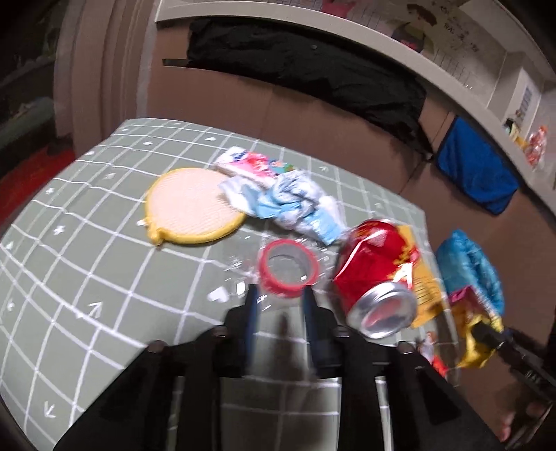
From the lens, point [263, 294] is about 6.6 inches away.
Straight-line distance, point [288, 128] to point [193, 71]: 14.5 inches.
The z-distance from the camera to point [193, 71] is 19.0 inches.
The depth of point [120, 99] is 18.3 inches.
The range from the camera to point [271, 260] is 7.5 inches.
